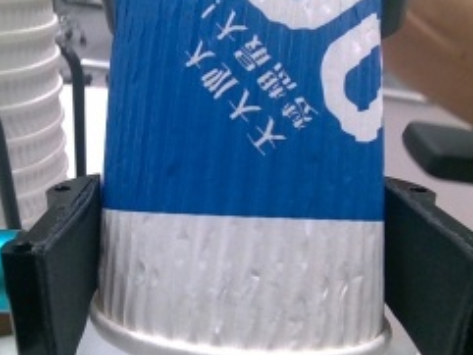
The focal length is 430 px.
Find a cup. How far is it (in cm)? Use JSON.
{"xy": [242, 161], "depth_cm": 7.5}
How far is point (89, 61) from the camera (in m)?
2.828
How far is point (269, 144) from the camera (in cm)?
7.5
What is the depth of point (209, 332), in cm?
7.3
